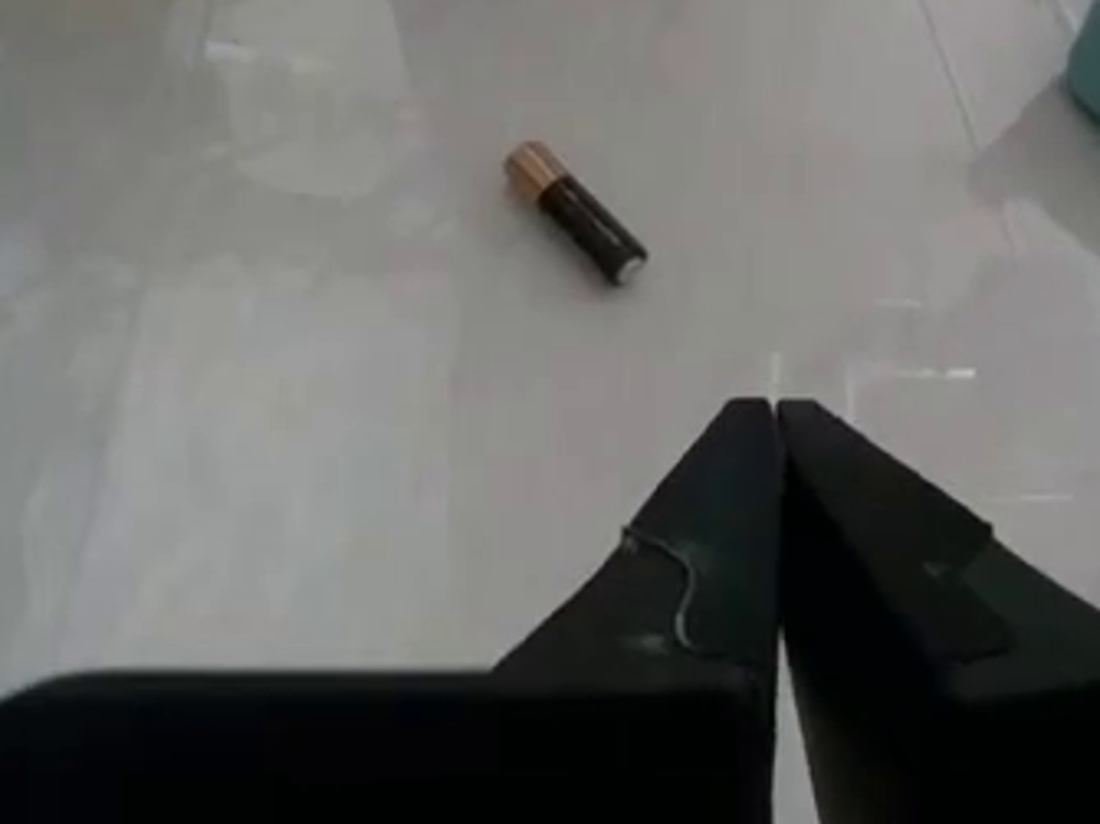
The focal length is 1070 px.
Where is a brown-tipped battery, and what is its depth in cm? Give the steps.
Pixel: (543, 178)
Edge pixels: (512, 151), (635, 274)
Span in the image = sqrt((635 - 512)^2 + (274 - 151)^2) = 174 px
Physical span ≈ 5.1 cm
Distance from the camera = focal length * physical span / span in the image = 1070 * 5.1 / 174 = 31.4 cm
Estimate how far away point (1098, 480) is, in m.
0.30
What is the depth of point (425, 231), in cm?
29.4
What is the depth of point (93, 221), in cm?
26.8
